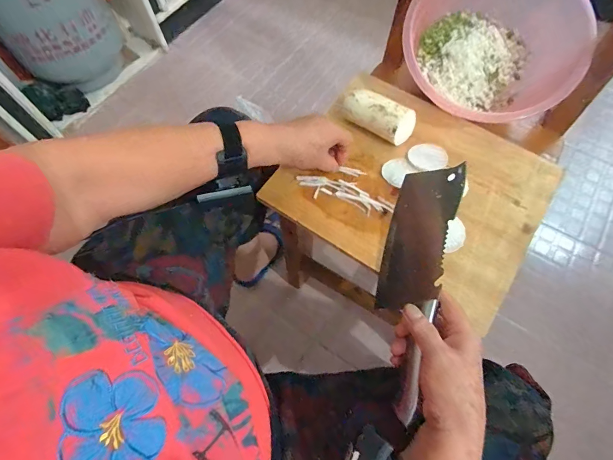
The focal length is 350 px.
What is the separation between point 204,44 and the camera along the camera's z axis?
1332 mm

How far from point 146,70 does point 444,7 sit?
1.10 meters

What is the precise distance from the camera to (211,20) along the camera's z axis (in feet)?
4.44

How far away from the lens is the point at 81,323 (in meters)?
0.24

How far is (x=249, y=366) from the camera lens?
0.38 metres

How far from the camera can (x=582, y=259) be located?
3.076 feet

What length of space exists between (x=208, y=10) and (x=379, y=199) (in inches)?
49.20

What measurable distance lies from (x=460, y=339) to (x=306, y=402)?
0.19m

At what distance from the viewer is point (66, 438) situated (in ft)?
0.66

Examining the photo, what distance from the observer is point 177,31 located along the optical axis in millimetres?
1304

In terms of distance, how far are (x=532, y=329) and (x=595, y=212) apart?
40.0 cm

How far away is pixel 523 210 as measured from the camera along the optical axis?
49.5 cm

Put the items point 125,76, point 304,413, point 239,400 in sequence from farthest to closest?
point 125,76, point 304,413, point 239,400

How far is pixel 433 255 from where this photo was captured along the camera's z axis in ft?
1.31

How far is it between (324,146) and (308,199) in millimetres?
86

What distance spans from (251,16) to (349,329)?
4.287 feet

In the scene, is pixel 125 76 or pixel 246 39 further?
pixel 246 39

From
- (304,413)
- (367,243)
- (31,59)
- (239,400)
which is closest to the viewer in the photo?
(239,400)

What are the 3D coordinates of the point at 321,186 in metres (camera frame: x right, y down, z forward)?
(0.022, -0.064, 0.514)

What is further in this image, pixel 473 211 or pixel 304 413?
pixel 473 211

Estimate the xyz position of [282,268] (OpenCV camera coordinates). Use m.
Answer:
(-0.063, 0.101, 0.932)

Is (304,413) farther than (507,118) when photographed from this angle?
No

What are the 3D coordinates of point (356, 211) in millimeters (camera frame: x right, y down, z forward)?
(71, -27, 499)
